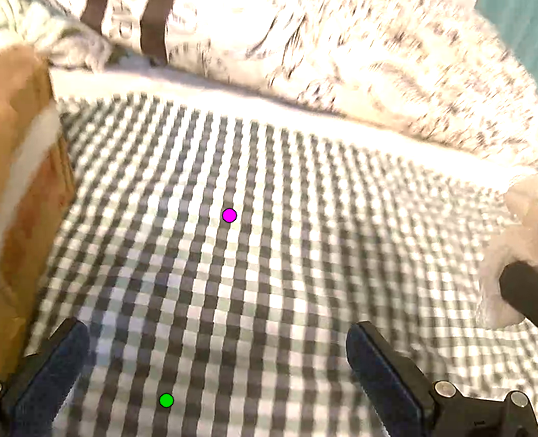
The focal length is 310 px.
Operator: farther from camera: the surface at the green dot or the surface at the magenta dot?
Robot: The surface at the magenta dot.
